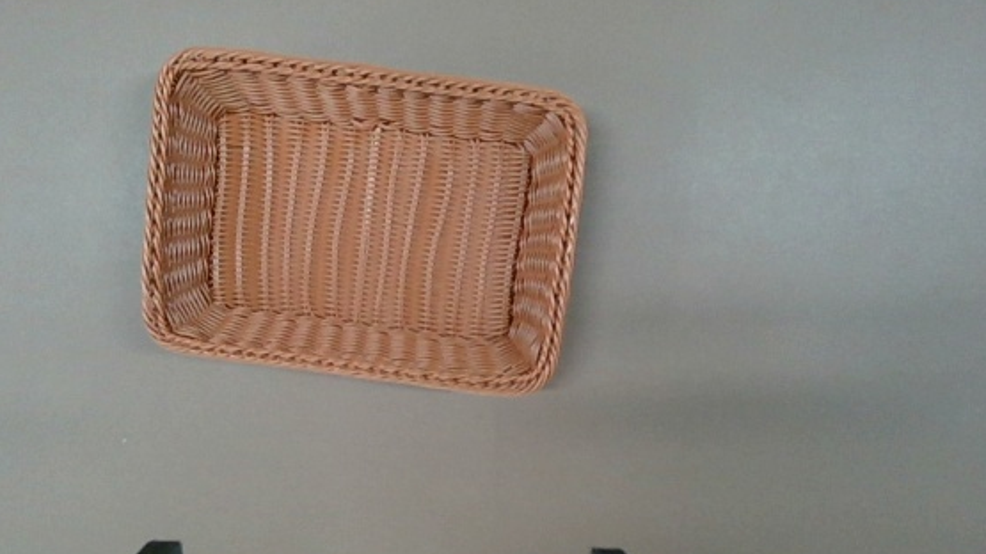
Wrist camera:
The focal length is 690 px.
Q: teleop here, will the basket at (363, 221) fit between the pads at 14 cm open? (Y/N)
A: N
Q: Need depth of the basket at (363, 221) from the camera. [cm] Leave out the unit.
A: 60.9
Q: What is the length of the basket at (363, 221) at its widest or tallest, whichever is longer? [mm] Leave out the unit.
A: 344
